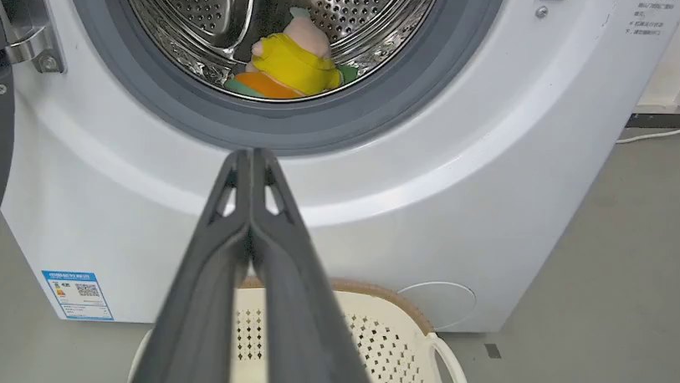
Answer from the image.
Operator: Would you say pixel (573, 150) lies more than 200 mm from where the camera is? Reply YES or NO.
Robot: YES.
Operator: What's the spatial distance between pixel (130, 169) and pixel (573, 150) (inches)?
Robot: 16.7 in.
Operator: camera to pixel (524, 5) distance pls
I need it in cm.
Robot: 32.9 cm.
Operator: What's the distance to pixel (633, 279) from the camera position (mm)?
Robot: 755 mm.
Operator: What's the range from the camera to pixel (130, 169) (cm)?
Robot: 38.7 cm.
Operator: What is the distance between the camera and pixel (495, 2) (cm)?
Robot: 32.4 cm.
